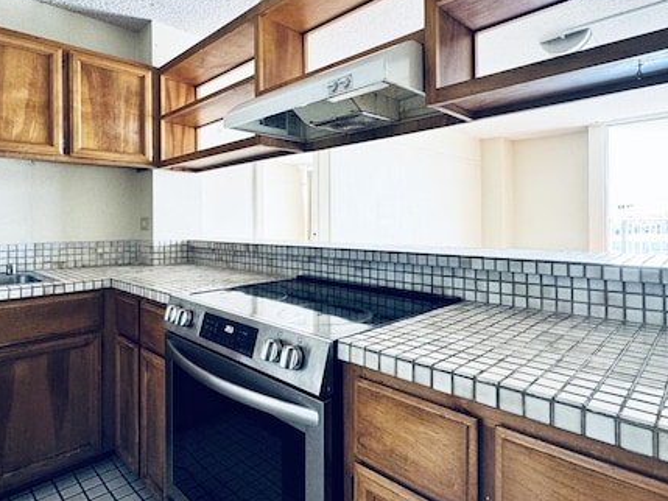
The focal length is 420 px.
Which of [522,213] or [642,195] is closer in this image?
[642,195]

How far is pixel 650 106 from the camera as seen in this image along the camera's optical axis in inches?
174

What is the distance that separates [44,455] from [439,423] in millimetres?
1750

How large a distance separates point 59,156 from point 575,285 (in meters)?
2.21

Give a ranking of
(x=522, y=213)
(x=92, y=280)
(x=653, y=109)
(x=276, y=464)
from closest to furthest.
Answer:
1. (x=276, y=464)
2. (x=92, y=280)
3. (x=653, y=109)
4. (x=522, y=213)

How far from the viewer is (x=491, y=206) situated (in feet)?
20.8

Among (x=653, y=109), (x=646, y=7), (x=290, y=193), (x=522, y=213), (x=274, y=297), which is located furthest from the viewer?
(x=522, y=213)

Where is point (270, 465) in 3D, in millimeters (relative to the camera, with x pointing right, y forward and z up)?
(-166, 1086, -549)

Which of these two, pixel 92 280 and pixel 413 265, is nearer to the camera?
pixel 413 265

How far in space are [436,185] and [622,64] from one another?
4439 mm

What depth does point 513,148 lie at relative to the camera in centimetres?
638

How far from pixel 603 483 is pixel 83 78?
246 cm

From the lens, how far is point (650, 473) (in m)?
0.61

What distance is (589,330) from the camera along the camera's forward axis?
1030mm

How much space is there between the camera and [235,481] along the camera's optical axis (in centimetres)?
120

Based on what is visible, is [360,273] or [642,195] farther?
[642,195]

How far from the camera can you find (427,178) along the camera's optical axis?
5.14 meters

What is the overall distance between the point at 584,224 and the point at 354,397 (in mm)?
5802

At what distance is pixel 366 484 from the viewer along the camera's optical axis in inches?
36.4

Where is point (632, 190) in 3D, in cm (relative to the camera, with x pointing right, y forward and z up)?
(354, 509, 72)

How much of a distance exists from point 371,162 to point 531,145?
331 centimetres

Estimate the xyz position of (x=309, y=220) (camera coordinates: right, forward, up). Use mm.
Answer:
(-244, 3970, 294)

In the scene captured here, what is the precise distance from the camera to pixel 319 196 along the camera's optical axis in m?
3.64
